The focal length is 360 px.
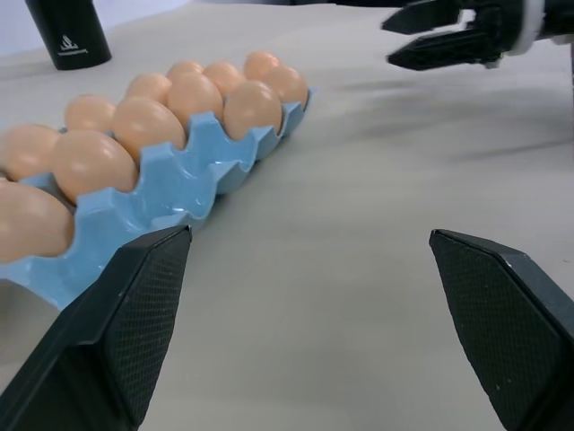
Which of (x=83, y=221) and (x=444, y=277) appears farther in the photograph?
(x=83, y=221)

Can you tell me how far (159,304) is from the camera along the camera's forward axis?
78 mm

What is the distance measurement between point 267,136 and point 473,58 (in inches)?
7.03

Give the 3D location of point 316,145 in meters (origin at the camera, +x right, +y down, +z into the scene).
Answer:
(0.023, -0.054, 0.270)

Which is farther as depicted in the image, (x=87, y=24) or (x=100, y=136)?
(x=87, y=24)

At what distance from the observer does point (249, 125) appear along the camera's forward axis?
0.229m

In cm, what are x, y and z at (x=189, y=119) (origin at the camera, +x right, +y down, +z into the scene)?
(-5.9, -5.9, 21.7)

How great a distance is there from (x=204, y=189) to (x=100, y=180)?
1.96 inches

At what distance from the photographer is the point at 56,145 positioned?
171 mm

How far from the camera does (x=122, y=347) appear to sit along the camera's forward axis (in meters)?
0.061

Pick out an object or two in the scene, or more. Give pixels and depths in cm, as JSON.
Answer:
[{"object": "carton", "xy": [180, 194], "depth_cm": 18.4}]

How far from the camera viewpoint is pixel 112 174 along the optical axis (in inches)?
6.88

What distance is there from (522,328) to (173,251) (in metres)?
0.076

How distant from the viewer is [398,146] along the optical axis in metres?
0.257

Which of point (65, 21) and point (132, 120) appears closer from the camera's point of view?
point (132, 120)

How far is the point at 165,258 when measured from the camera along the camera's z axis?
3.23 inches

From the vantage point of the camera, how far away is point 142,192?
0.174 metres
